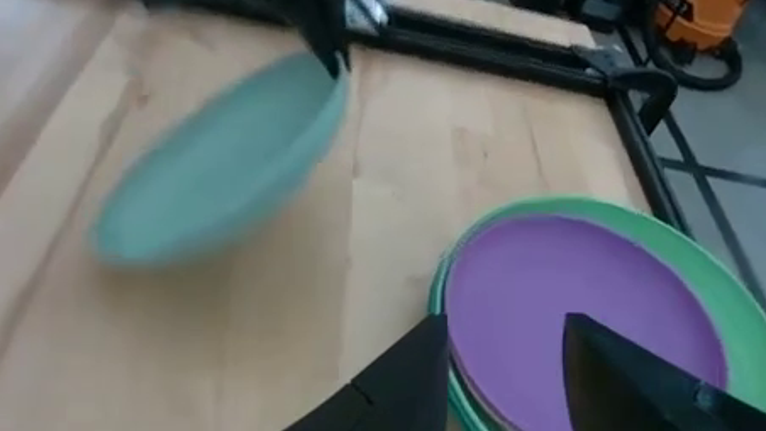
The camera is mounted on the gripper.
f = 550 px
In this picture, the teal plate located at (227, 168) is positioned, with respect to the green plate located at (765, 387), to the left.
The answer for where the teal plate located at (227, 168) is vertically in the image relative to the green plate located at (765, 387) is up.
